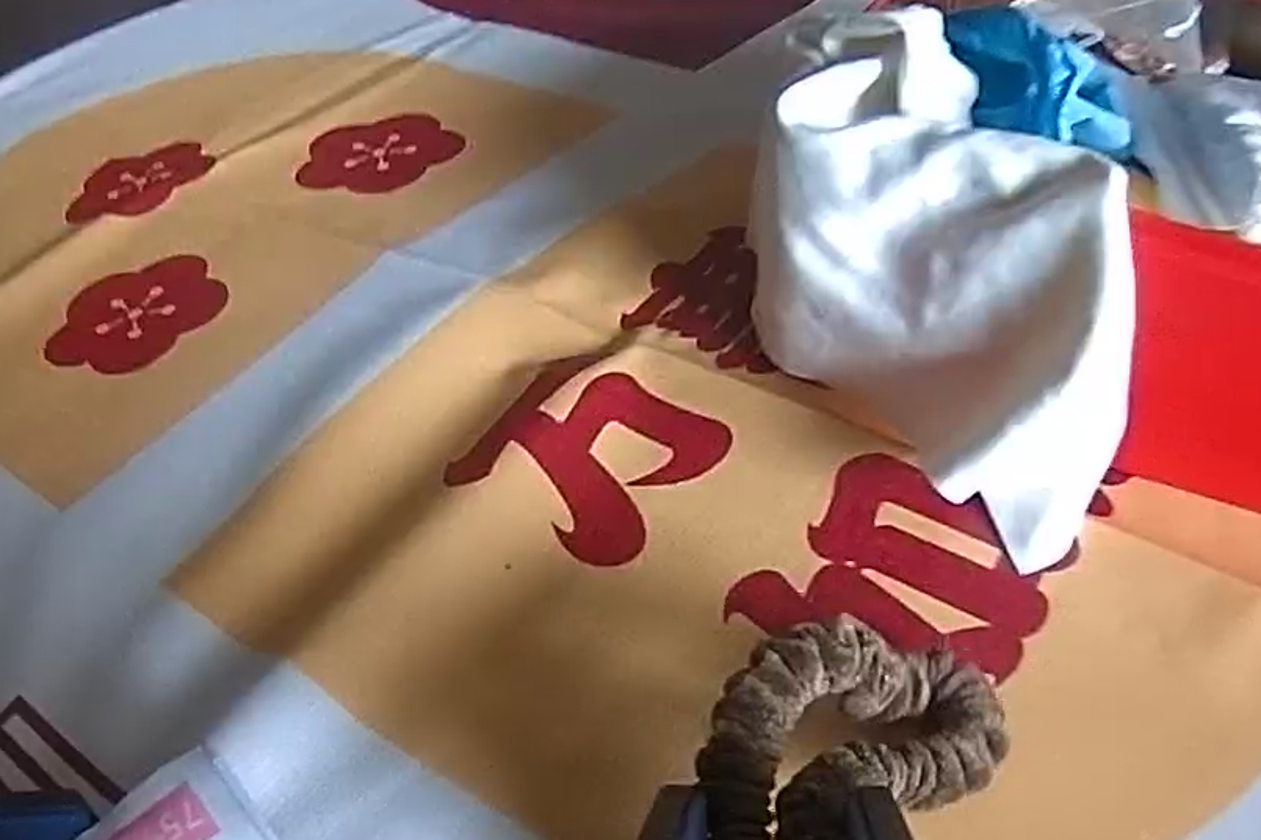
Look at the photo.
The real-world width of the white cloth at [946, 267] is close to 3.6 in.
